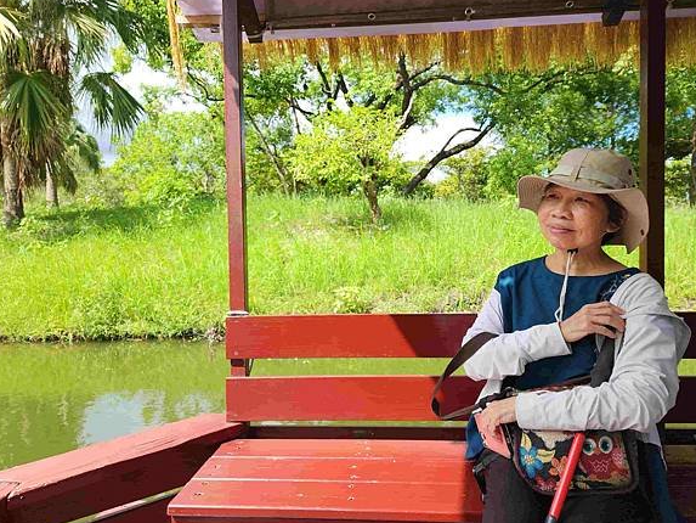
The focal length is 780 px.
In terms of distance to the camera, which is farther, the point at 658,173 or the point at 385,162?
the point at 385,162

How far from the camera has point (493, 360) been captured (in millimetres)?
1731

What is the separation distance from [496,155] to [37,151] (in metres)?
7.48

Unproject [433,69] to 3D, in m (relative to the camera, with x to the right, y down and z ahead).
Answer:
(1.57, -3.53, 14.38)

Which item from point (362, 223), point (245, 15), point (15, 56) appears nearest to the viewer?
point (245, 15)

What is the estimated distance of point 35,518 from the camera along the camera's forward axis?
1.98 meters

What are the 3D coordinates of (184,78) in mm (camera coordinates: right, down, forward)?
(-626, -698, 2980)

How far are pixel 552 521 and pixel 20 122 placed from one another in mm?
11176

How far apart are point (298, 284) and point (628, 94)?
21.0 feet

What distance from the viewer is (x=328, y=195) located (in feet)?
43.4

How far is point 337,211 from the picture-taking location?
1258cm

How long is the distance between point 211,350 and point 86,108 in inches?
155

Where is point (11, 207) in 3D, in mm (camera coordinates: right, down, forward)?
(-5581, -897, 12973)

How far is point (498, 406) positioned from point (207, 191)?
13.5 meters

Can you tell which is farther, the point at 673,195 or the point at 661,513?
the point at 673,195

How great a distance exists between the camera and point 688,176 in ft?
41.6

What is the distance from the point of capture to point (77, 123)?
715 inches

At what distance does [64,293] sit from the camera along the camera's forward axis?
1090 cm

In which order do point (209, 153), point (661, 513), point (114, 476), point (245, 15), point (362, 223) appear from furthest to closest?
point (209, 153) → point (362, 223) → point (245, 15) → point (114, 476) → point (661, 513)

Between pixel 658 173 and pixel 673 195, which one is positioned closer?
pixel 658 173

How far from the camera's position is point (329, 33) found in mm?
3002

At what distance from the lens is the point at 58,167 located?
41.5ft

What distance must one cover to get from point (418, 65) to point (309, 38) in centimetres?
59
